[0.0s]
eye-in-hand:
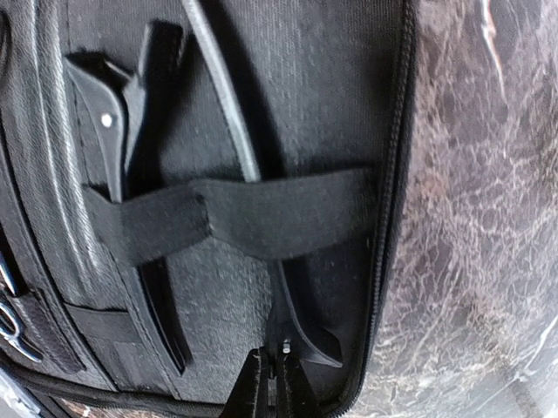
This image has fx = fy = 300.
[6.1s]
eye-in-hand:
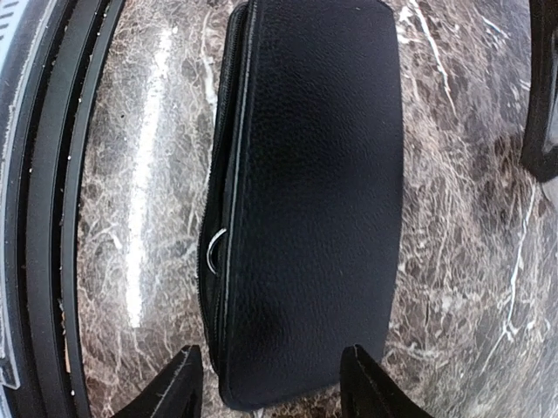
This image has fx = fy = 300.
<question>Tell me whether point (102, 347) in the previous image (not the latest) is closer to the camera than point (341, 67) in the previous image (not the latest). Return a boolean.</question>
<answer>False</answer>
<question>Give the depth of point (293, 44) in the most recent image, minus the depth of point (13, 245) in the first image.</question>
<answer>56 millimetres.</answer>
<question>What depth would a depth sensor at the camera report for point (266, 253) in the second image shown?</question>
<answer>135 millimetres.</answer>
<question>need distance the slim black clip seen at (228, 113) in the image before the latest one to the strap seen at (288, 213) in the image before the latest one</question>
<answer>26 millimetres.</answer>
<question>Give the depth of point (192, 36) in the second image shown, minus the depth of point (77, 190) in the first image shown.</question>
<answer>83 millimetres.</answer>
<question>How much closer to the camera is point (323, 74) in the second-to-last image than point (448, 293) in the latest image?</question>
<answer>119 millimetres.</answer>
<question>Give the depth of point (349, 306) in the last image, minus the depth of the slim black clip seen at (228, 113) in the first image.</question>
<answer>91 millimetres.</answer>
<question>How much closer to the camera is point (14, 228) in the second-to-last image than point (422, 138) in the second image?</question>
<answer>100 millimetres.</answer>
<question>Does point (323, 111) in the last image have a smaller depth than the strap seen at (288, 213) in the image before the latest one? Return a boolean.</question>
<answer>False</answer>
